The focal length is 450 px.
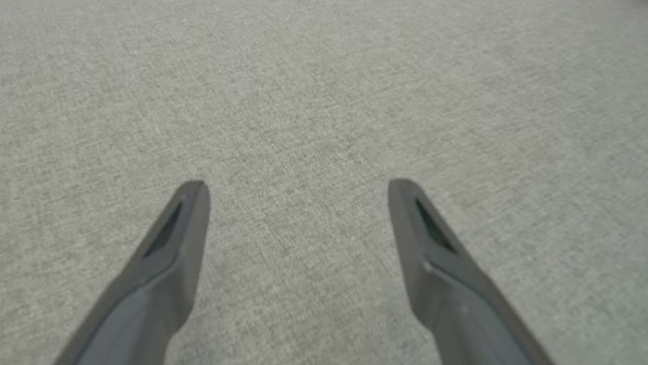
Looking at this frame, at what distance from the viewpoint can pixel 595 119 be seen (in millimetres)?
199

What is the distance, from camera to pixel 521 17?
266mm

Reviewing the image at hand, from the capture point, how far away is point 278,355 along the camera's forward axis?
11.3cm

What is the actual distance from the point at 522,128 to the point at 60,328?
0.17m

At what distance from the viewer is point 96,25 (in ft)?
0.71

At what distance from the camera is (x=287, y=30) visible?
221mm

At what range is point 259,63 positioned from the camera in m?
0.20

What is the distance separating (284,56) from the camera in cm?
20.2

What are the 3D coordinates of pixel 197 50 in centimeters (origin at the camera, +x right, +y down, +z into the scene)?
(-5.8, -6.0, 20.1)

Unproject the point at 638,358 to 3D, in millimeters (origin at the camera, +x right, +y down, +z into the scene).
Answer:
(84, 47, 128)

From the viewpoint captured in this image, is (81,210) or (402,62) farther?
(402,62)

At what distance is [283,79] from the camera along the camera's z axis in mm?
190

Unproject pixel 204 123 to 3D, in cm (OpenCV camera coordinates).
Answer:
(-4.4, -2.1, 16.5)

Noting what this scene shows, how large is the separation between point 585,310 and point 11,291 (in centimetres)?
15.4

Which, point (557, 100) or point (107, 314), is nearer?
point (107, 314)

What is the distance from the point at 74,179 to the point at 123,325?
90 millimetres

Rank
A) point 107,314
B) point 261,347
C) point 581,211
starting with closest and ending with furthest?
1. point 107,314
2. point 261,347
3. point 581,211

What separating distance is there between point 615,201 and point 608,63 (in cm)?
10.8

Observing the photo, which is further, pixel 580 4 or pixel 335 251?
pixel 580 4

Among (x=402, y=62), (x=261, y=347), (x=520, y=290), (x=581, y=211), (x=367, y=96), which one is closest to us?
(x=261, y=347)

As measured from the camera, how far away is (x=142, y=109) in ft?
0.55

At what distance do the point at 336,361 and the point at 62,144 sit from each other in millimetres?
114
